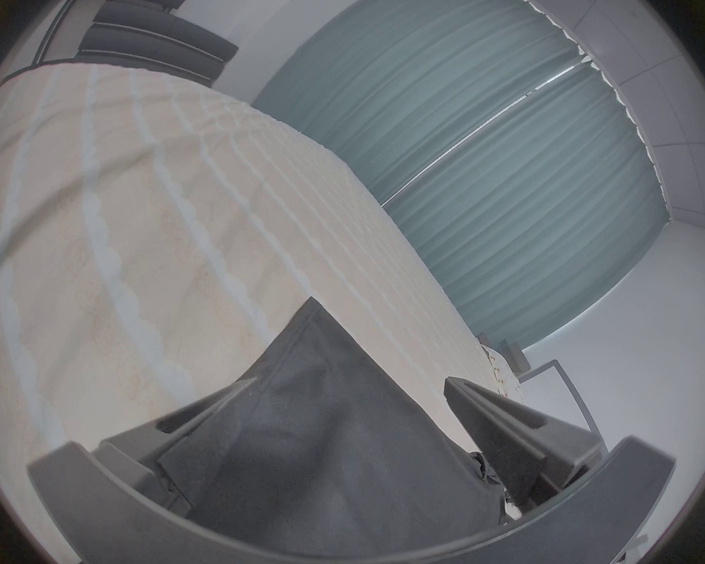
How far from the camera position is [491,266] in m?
1.304

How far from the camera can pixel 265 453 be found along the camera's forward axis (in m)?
0.089

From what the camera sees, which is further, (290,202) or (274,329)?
(290,202)

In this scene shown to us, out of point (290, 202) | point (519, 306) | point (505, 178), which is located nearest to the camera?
point (290, 202)

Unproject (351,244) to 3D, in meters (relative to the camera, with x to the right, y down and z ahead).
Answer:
(-0.002, -0.073, 0.388)

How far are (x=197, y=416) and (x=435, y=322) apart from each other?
59.1cm

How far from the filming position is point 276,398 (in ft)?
0.383

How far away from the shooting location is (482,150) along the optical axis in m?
1.075

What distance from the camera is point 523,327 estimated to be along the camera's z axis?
4.451 feet

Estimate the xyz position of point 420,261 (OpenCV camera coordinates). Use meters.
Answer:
(0.367, -0.110, 1.050)

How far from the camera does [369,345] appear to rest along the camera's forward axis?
240mm

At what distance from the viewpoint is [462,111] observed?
102.0 cm

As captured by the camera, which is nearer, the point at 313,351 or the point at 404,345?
the point at 313,351

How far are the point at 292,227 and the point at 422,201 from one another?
51.77 inches

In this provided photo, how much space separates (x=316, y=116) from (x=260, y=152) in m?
1.508

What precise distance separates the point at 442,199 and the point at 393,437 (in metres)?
1.453

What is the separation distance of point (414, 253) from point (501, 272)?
838 millimetres

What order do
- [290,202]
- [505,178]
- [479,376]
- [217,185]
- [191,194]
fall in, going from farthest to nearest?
[505,178], [479,376], [290,202], [217,185], [191,194]

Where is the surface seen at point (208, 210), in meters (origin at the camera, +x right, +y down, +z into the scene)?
(-0.136, -0.067, 0.159)

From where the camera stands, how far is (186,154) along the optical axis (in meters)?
0.163

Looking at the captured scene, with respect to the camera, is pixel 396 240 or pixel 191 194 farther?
pixel 396 240

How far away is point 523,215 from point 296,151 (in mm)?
1494

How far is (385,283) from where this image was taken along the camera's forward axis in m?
0.406
